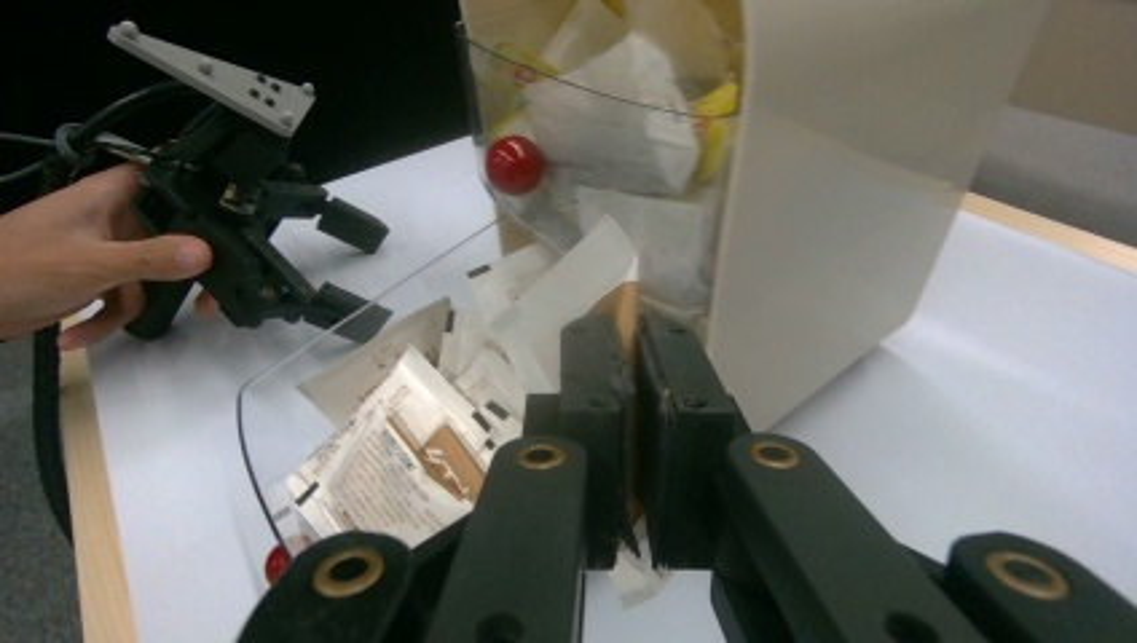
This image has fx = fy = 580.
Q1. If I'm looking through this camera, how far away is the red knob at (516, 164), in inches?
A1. around 6.5 inches

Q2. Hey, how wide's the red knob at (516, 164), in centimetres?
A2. around 1.6 centimetres

